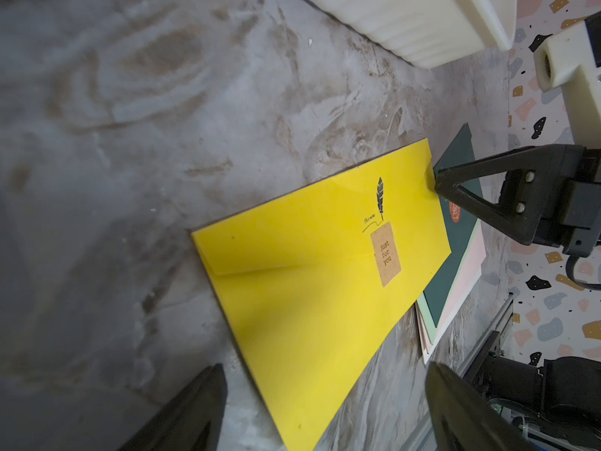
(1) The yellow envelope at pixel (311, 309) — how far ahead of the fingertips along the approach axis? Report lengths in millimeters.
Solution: The yellow envelope at pixel (311, 309) lies ahead of the gripper tips, along the gripper axis, by 36 millimeters.
